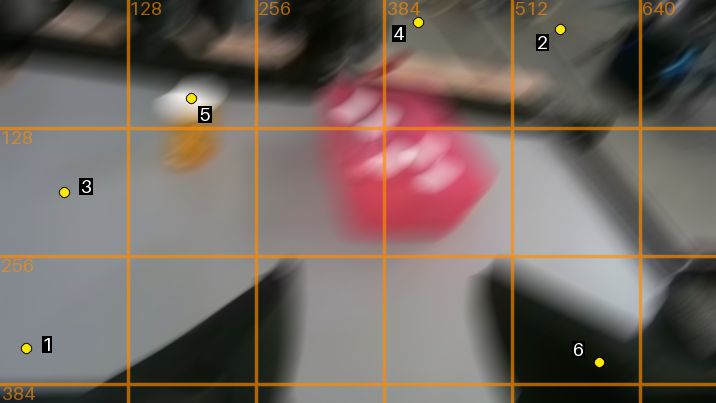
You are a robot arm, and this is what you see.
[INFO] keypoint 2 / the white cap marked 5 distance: 4261 millimeters
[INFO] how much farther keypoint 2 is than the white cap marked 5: 3537 millimeters
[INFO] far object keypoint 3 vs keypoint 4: keypoint 4
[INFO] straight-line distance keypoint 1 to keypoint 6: 330 millimeters
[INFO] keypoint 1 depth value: 276 millimeters
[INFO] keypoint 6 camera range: 63 millimeters
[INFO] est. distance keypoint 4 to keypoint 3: 3324 millimeters
